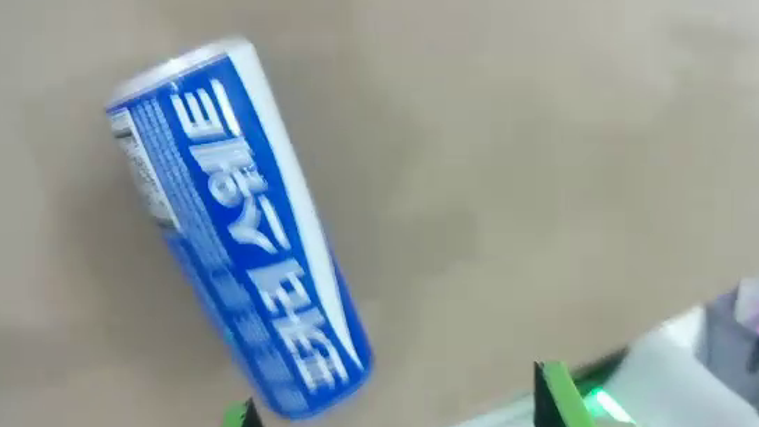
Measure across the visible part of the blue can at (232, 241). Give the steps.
Real size ≈ 4.7 cm
Edges: (180, 262), (315, 208)
Size in the image = sqrt((315 - 180)^2 + (262 - 208)^2) = 145 px
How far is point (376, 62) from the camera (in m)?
0.199
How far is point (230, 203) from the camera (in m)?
0.145
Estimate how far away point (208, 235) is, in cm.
14.6
